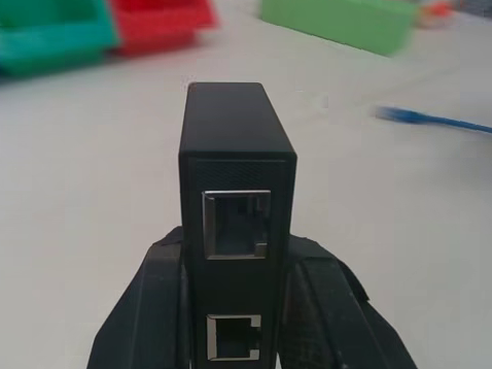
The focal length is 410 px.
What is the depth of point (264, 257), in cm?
7.5
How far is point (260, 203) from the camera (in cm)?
7.2
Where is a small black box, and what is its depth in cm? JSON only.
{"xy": [236, 156], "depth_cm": 6.9}
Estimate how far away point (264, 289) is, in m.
0.078
